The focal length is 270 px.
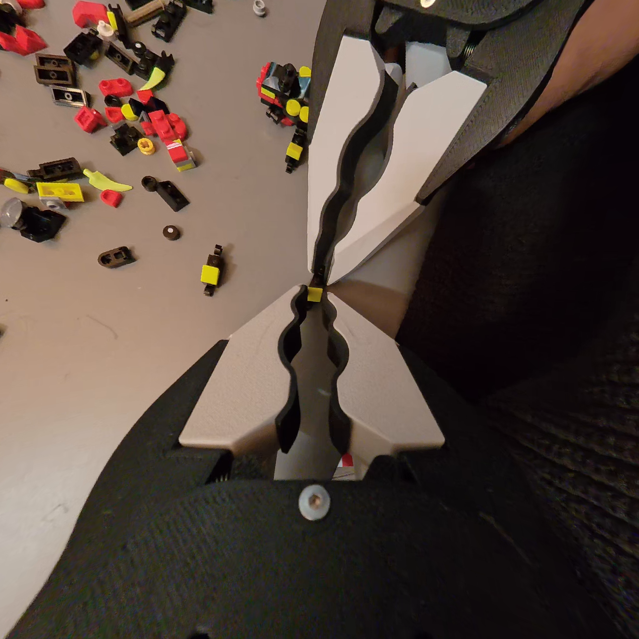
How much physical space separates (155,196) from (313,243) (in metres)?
0.093

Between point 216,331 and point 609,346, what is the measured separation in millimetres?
167

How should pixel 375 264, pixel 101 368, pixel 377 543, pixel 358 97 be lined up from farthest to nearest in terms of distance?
1. pixel 375 264
2. pixel 101 368
3. pixel 358 97
4. pixel 377 543

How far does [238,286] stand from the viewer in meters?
0.155

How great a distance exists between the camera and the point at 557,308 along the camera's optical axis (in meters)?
0.118

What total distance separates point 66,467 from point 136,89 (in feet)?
0.672

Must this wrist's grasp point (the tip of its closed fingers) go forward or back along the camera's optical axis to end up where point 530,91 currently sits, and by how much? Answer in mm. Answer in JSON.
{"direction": "back", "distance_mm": 67}

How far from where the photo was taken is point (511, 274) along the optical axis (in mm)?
141

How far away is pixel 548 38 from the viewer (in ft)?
0.265

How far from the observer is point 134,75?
0.155 meters

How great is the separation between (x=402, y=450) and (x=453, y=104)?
118 millimetres

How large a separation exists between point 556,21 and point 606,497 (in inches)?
5.32

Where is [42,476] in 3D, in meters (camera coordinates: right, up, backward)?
(-0.129, -0.073, -0.125)

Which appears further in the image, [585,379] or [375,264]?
[375,264]

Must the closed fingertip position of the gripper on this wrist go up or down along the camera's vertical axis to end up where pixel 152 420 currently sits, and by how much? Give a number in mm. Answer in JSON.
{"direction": "down", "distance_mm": 40}

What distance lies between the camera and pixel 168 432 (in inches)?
2.60

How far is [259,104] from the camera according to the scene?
16.9 cm

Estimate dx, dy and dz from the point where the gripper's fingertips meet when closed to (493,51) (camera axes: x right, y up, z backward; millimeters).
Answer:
(57, 74, 65)

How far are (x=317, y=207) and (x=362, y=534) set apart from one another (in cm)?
13.1

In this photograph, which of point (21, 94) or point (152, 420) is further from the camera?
point (21, 94)

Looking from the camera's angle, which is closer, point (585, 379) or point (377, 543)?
point (377, 543)

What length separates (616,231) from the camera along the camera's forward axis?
0.368ft

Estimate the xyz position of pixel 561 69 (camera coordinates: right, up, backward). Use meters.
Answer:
(0.102, 0.105, -0.113)

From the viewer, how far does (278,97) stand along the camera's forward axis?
153 mm

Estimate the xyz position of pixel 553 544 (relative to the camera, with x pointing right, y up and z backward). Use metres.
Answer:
(0.042, -0.041, -0.048)

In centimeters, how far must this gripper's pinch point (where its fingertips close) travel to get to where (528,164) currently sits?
14.1

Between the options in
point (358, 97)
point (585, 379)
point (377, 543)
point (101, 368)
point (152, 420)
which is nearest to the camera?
point (377, 543)
